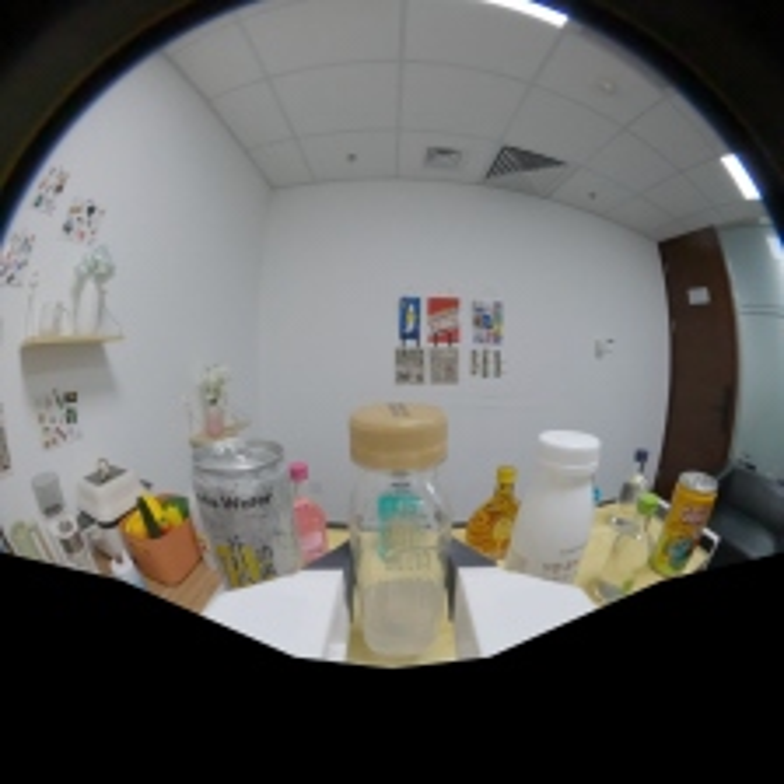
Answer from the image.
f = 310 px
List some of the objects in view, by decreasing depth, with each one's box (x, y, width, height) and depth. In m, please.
1. white flower vase: [206, 406, 18, 32]; 1.229 m
2. brown basket: [119, 518, 84, 66]; 0.470 m
3. amber glass bottle: [466, 466, 56, 94]; 0.254 m
4. pink bottle: [290, 462, 39, 102]; 0.251 m
5. white plastic bottle: [504, 430, 98, 154]; 0.140 m
6. silver soda water can: [192, 438, 109, 150]; 0.122 m
7. white tissue box: [203, 570, 147, 92]; 0.064 m
8. white tissue box: [455, 567, 140, 91]; 0.063 m

